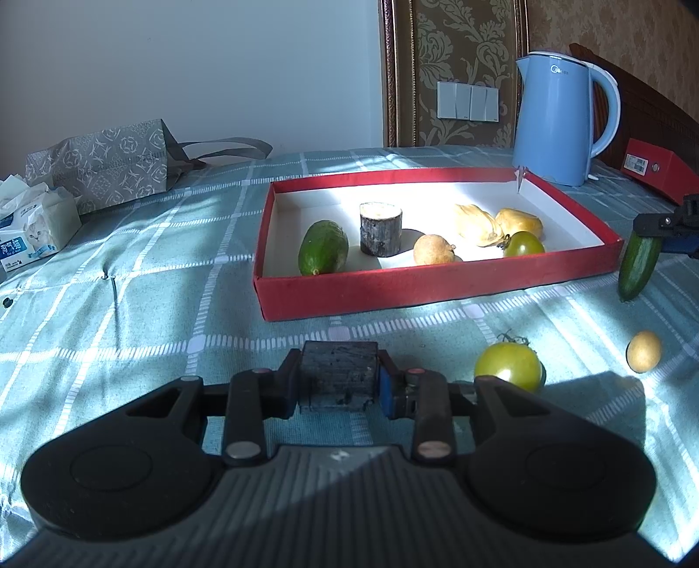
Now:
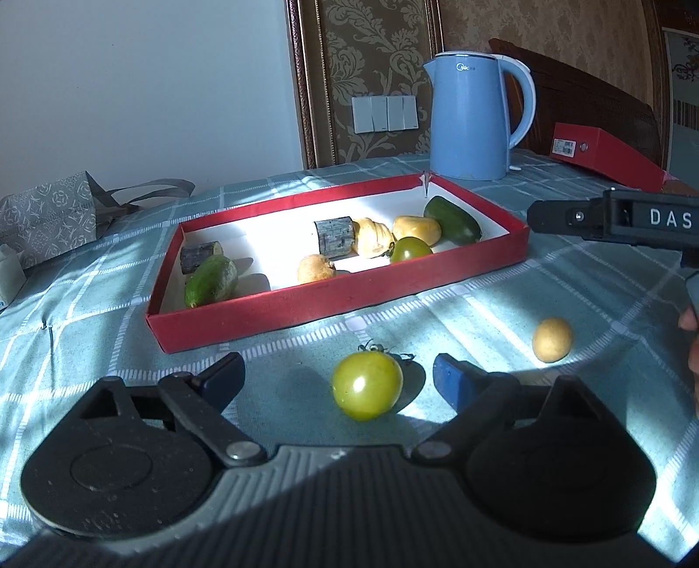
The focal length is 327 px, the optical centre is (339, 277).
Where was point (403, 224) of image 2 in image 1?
[509, 217]
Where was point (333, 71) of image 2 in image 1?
[422, 52]
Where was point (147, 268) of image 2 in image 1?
[230, 226]
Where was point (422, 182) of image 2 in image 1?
[516, 178]
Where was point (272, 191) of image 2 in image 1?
[357, 164]
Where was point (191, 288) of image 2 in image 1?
[311, 253]
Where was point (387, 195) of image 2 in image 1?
[484, 185]
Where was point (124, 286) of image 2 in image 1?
[203, 242]
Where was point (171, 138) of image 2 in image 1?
[249, 98]
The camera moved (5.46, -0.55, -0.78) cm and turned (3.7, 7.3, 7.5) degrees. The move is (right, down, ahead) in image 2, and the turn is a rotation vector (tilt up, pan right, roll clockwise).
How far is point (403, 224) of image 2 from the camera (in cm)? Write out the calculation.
Match in image 1: (509, 217)
Lens distortion: too large to triangulate
Estimated depth ≈ 29.2 cm
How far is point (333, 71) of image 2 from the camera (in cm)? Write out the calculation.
Match in image 1: (422, 52)
Lens distortion: too large to triangulate
Estimated depth ≈ 62.6 cm
